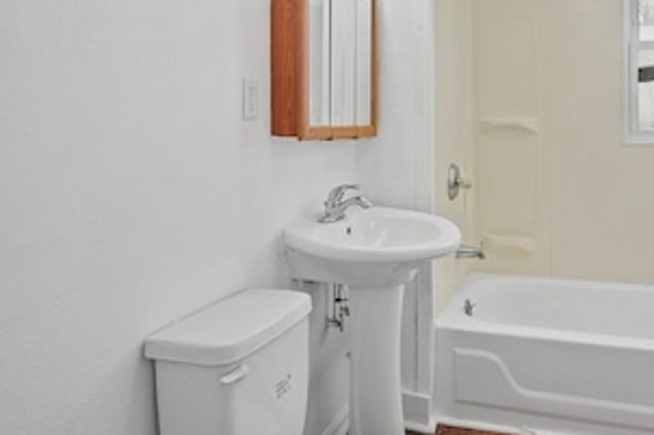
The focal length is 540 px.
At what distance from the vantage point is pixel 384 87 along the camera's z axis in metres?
2.13

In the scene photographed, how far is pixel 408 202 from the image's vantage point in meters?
2.14

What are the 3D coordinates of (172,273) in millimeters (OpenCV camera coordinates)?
(-326, 110, 1256)

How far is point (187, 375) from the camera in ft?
3.90

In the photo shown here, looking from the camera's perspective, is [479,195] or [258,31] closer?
[258,31]

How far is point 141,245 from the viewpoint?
1.17m

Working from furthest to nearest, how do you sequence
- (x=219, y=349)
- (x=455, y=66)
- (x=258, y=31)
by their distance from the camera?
(x=455, y=66), (x=258, y=31), (x=219, y=349)

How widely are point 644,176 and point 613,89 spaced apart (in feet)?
1.56

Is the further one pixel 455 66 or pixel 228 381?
pixel 455 66

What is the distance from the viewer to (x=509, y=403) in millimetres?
2215

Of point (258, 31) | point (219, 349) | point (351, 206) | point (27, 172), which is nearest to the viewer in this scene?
point (27, 172)

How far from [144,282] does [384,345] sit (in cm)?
86

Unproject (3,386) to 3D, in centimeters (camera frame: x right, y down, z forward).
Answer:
(-48, 24, 93)

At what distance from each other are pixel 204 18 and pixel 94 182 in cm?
49

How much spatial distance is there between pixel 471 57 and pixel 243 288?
78.6 inches

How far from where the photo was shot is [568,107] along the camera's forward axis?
2.72 meters

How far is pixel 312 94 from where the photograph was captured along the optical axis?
1.62m

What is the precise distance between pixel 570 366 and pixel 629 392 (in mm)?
222

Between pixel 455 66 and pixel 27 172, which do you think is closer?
pixel 27 172

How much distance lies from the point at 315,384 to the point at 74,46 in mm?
1370

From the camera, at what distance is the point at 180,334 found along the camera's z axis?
121 centimetres

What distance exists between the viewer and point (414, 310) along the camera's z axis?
2264 mm

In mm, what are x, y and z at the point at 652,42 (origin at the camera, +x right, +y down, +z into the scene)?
(1700, -908, 2518)
